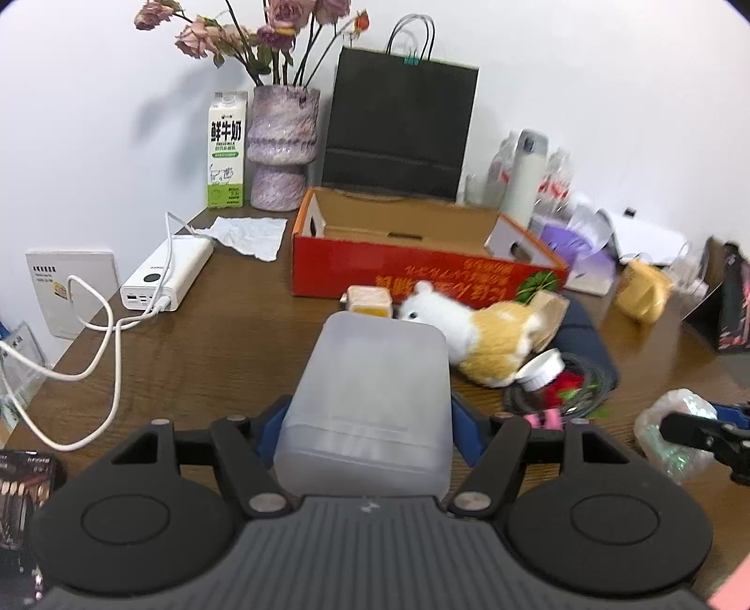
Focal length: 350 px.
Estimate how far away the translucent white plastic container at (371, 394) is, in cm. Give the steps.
Real size ≈ 5.8 cm
Edges: (291, 403), (451, 405)
Size in the image = √((451 - 291)² + (405 - 403)²) = 160 px
Distance = focal length × real size / size in the image = 350 × 5.8 / 160 = 12.7 cm
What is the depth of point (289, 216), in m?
0.610
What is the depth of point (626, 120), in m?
0.613
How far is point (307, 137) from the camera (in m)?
0.566
